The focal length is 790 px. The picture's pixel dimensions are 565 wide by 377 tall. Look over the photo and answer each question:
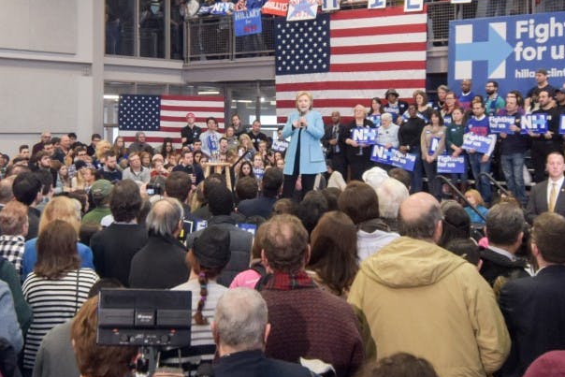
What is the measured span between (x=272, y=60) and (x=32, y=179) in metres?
13.0

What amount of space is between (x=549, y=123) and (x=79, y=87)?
12029 mm

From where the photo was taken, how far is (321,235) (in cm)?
363

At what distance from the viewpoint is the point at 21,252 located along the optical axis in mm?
4713

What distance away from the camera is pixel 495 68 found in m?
13.7

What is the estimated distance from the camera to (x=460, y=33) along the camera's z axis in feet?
46.4

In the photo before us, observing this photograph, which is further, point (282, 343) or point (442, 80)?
point (442, 80)

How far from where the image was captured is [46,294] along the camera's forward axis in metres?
3.89

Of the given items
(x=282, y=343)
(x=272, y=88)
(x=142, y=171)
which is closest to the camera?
(x=282, y=343)

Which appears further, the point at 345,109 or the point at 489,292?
the point at 345,109

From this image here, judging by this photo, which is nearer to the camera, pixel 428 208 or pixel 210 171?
pixel 428 208

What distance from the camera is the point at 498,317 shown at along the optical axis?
121 inches

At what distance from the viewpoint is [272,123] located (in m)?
20.5

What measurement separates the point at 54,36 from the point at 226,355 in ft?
58.1

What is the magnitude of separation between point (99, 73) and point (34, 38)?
1783mm

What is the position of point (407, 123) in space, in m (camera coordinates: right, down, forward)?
(2.07, -1.09, 12.98)

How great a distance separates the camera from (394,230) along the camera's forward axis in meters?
4.59

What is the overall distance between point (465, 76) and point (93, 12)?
32.5ft

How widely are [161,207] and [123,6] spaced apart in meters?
17.4

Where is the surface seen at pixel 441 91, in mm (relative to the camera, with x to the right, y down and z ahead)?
(2657, -1621, 12971)

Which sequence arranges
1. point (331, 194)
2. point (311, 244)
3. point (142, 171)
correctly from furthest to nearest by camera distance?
point (142, 171)
point (331, 194)
point (311, 244)

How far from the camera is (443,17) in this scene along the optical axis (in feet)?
48.4

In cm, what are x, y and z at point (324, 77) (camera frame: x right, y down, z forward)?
(87, -233, 1648)
